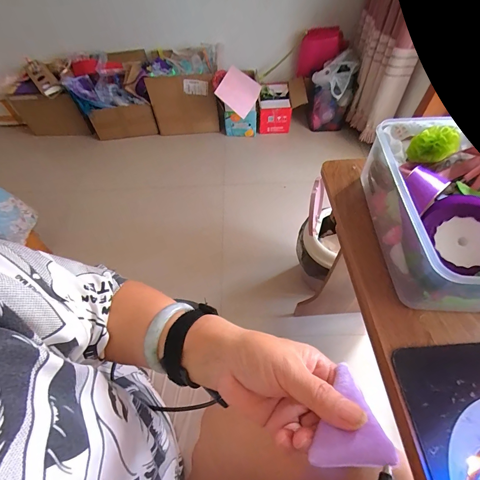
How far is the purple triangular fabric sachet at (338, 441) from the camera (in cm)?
19.0
